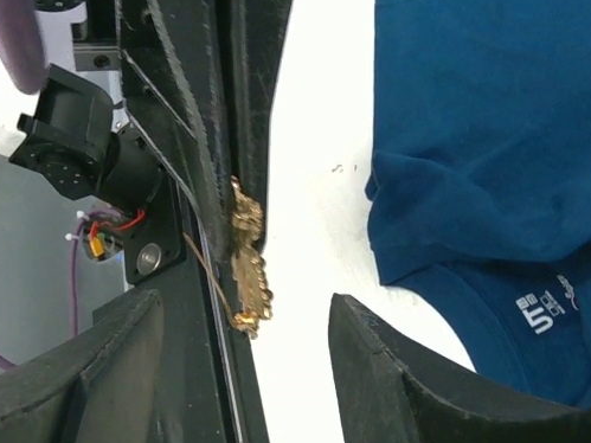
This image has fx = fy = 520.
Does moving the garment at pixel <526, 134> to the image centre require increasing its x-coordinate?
no
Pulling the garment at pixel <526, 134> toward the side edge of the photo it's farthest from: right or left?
left
